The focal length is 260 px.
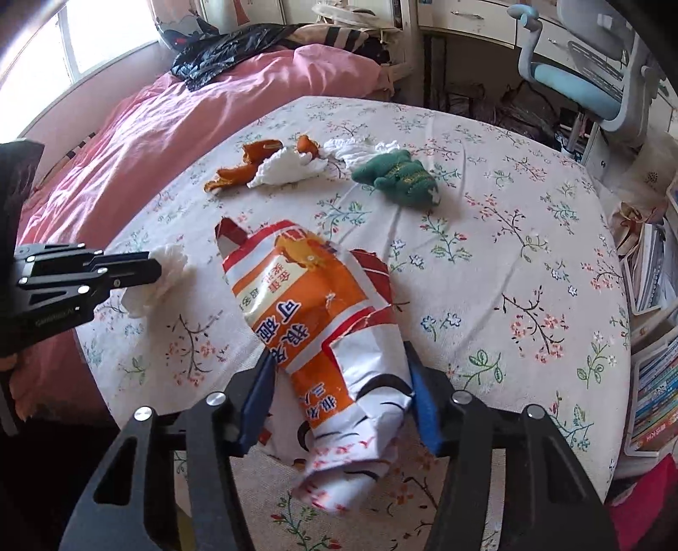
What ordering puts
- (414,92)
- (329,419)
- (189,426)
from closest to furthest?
1. (189,426)
2. (329,419)
3. (414,92)

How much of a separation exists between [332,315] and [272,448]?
70 mm

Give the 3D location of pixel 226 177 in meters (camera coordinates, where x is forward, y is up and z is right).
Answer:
(0.223, 0.105, -0.110)

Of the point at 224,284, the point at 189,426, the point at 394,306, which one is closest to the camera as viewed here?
the point at 189,426

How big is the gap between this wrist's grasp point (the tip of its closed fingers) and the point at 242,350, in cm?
5.7

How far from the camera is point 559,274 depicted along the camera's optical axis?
13.9 cm

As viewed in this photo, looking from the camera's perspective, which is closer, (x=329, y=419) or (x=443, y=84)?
(x=329, y=419)

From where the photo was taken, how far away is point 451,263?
0.157m

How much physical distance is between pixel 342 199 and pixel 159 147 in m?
0.305

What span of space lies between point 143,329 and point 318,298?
14.8 cm

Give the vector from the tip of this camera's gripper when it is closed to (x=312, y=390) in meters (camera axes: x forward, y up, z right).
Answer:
(-0.030, -0.006, -0.012)

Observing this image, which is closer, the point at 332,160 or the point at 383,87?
the point at 332,160

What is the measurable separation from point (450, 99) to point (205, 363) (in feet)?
4.883

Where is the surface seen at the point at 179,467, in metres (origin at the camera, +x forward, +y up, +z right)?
(0.097, -0.101, -0.088)

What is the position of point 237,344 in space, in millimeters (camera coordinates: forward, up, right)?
(141, -34, -59)

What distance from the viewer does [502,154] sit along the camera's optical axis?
0.756 ft

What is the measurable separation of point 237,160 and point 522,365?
33.5 cm

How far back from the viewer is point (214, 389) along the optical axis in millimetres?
125

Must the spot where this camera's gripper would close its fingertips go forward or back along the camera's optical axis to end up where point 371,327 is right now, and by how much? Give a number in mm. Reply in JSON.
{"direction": "back", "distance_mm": 31}

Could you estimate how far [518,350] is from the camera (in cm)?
11.7

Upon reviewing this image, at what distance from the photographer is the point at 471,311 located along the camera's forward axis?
5.34 inches

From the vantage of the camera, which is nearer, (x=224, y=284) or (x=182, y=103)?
(x=224, y=284)

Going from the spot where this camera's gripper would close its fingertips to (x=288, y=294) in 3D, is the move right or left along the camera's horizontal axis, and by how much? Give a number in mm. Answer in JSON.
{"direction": "left", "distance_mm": 22}

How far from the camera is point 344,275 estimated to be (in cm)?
11.0

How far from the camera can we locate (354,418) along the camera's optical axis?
0.086 meters

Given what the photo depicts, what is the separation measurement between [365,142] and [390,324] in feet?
0.772

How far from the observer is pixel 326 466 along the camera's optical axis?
0.249 ft
